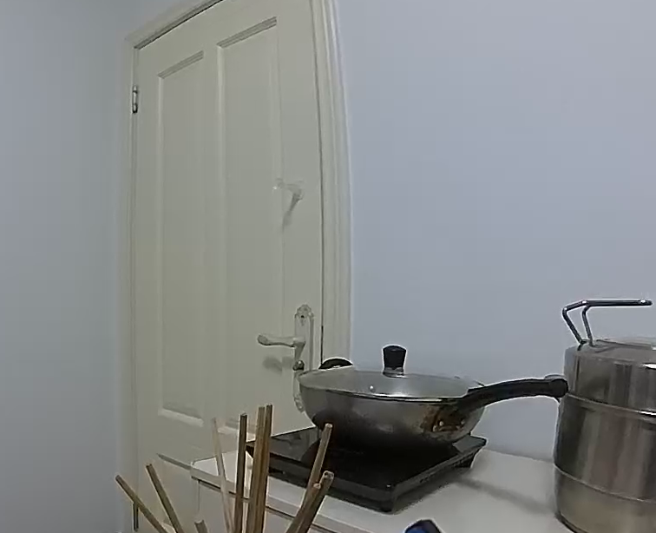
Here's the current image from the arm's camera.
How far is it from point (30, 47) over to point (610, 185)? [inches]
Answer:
71.8
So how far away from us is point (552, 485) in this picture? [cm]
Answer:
78.2
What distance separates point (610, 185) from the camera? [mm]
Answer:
893
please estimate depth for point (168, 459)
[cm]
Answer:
164.0
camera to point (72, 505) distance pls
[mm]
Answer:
1635
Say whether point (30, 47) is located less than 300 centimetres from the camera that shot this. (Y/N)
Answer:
Y.
